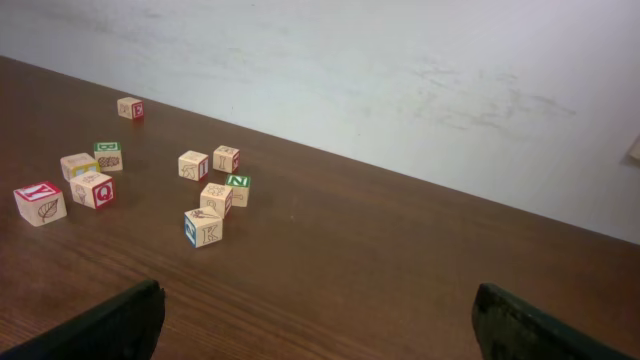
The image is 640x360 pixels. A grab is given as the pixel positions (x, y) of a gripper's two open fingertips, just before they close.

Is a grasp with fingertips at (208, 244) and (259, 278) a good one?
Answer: No

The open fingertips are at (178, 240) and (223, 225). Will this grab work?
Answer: Yes

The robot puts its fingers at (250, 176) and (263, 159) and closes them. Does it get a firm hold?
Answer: No

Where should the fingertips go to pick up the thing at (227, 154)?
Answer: [[210, 155], [244, 174]]

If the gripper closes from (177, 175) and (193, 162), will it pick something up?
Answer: Yes

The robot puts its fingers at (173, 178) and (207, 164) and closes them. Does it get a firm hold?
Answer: Yes

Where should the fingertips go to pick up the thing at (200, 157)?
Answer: [[176, 162], [203, 183]]

